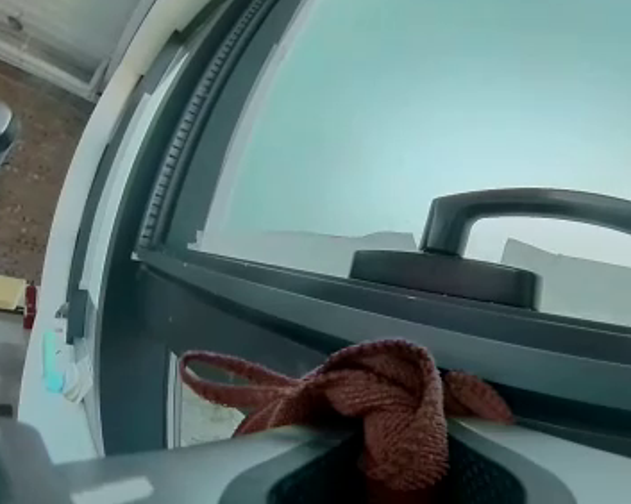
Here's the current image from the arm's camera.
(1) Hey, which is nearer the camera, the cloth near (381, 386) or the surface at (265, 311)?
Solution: cloth near (381, 386)
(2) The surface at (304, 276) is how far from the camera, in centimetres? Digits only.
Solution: 17
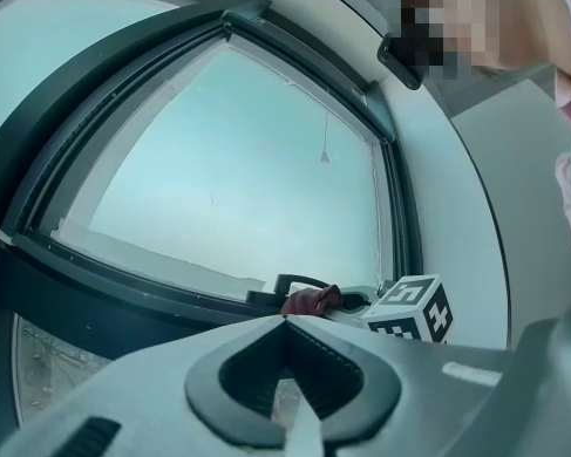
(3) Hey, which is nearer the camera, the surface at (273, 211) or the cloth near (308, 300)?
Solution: cloth near (308, 300)
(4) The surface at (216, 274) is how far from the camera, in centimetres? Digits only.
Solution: 28
